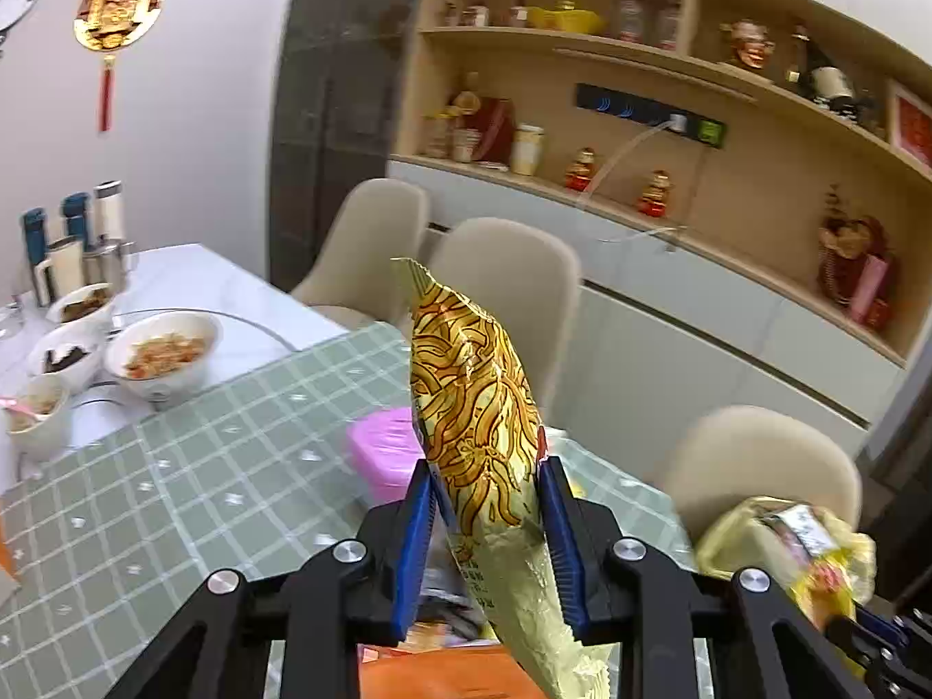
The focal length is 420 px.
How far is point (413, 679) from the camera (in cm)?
22.3
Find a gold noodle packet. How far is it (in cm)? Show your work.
Position in the image: (475, 415)
Opposite edges: (440, 514), (535, 485)
Span in pixels = √((535 - 440)² + (514 - 485)²) = 99 px
True span ≈ 2.8 cm
Depth = focal length × true span / span in pixels = 420 × 2.8 / 99 = 11.9 cm
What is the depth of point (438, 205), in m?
1.255
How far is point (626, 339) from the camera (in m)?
1.099
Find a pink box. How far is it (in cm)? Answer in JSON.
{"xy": [384, 446], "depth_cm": 34.5}
